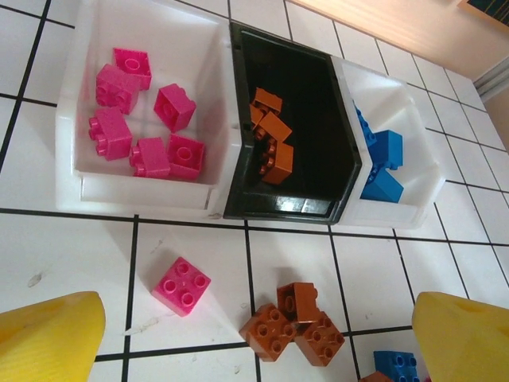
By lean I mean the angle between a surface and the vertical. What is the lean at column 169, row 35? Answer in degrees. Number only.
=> 3
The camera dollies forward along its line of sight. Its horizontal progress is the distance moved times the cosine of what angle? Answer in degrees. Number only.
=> 53
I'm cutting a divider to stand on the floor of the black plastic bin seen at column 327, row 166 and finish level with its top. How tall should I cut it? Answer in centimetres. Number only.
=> 7
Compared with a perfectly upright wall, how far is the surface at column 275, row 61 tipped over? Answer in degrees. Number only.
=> 4
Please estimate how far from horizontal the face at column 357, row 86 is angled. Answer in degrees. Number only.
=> 86
